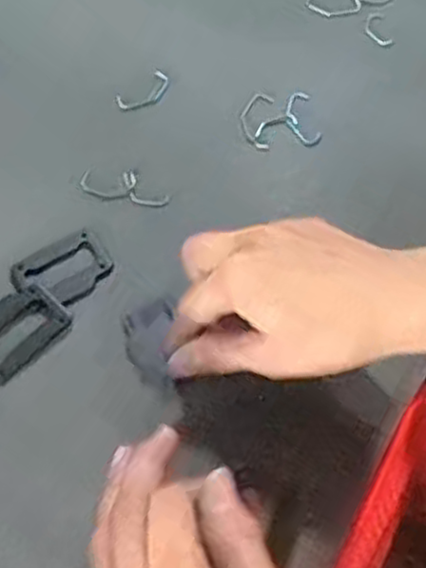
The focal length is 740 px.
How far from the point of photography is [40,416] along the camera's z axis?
39.1cm

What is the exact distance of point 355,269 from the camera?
316 mm

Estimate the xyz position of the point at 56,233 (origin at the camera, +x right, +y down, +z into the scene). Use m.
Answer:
(-0.090, -0.031, 0.441)

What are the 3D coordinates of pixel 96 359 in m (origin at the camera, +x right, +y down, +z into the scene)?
(-0.060, 0.038, 0.403)

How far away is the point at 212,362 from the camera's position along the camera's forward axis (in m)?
0.347

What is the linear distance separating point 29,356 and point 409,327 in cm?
20.6

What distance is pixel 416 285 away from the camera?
306 mm

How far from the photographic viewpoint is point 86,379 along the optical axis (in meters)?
0.399

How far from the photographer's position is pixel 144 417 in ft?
1.263

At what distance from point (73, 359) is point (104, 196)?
106 mm

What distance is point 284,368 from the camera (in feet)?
1.079

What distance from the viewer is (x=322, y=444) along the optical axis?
37.4 centimetres

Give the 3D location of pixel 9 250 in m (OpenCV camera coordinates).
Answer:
(-0.116, -0.021, 0.439)

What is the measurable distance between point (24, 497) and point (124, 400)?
2.47 inches

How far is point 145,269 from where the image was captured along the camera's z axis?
0.426 m
